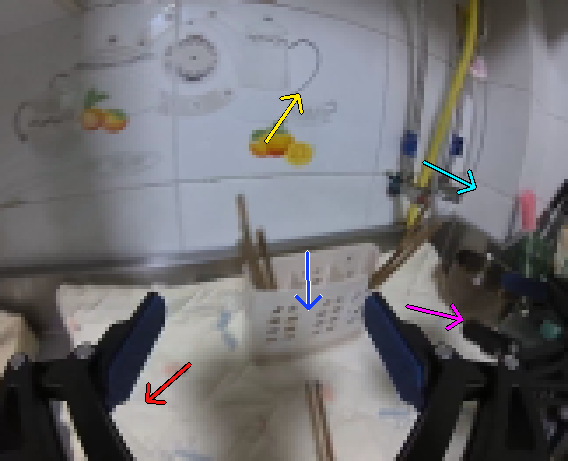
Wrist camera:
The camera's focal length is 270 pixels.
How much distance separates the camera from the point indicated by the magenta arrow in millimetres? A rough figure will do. Approx. 428 millimeters.
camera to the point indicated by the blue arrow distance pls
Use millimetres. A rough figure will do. Approx. 315 millimeters.
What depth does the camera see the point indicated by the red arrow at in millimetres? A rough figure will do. Approx. 260 millimeters.
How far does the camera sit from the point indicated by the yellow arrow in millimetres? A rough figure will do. Approx. 343 millimeters.
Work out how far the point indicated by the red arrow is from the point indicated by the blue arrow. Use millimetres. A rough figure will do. Approx. 242 millimeters.
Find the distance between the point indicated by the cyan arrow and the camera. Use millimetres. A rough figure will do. Approx. 554 millimeters.
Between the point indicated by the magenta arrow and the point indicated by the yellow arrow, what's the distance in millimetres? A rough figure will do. Approx. 498 millimeters.
